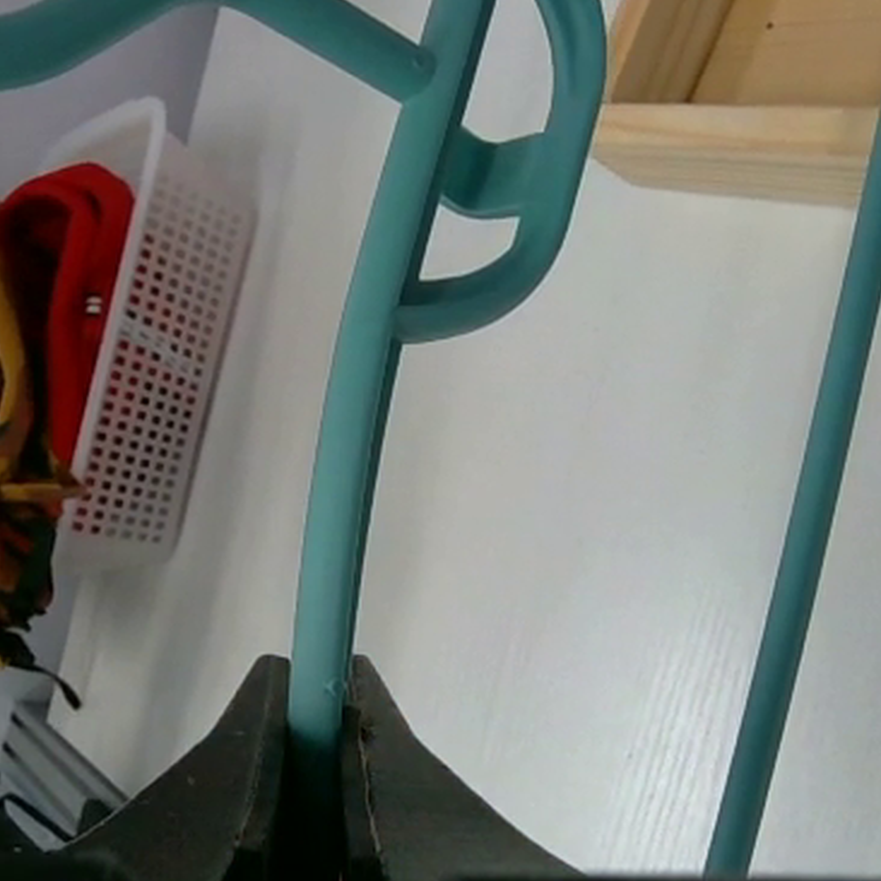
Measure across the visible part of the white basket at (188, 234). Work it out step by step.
Actual size ≈ 31.7 cm
Opposite edges: (146, 99), (160, 559)
Apparent size = √((160 − 146)² + (559 − 99)²) = 460 px
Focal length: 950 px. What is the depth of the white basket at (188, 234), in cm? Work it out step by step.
Distance from the camera = focal length × actual size ÷ apparent size = 950 × 31.7 ÷ 460 = 65.5 cm
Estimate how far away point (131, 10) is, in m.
0.101
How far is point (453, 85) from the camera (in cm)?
10.9
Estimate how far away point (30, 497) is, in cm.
60.1
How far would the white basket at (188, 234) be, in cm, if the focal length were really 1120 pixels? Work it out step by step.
Distance from the camera = focal length × actual size ÷ apparent size = 1120 × 31.7 ÷ 460 = 77.2 cm
